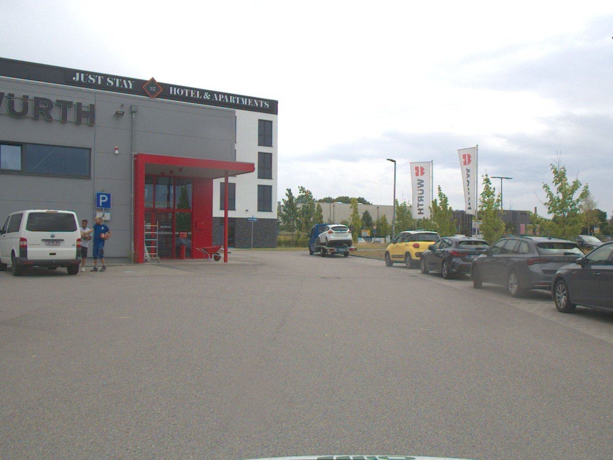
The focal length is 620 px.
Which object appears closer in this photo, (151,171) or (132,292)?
(132,292)

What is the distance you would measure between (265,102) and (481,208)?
35021 mm

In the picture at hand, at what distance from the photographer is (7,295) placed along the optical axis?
1421cm

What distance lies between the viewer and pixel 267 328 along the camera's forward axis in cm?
977

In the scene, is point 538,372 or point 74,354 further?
point 74,354

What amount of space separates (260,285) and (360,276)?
16.5 ft

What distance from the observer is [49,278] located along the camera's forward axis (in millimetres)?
18855

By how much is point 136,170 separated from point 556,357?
21.6 m

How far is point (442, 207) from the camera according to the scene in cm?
4024

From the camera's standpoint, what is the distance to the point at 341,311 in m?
12.0

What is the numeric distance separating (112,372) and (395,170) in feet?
109

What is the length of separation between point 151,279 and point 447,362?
13.4 m

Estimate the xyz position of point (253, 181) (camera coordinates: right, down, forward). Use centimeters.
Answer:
(-533, -463, 6276)

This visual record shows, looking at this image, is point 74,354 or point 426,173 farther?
point 426,173

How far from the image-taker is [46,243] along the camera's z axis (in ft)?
63.6

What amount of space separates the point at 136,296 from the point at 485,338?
27.6 feet

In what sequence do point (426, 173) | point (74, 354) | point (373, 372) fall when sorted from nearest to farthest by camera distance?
point (373, 372) → point (74, 354) → point (426, 173)

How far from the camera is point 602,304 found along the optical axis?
1091 cm

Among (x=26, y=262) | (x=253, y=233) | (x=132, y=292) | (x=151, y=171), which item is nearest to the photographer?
(x=132, y=292)

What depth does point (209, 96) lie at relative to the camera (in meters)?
60.1

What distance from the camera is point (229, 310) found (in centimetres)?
1205

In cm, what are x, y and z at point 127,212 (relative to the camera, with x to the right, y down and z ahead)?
(-746, -71, 2623)

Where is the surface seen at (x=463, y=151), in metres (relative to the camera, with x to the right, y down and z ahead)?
(9.74, -4.67, 38.00)
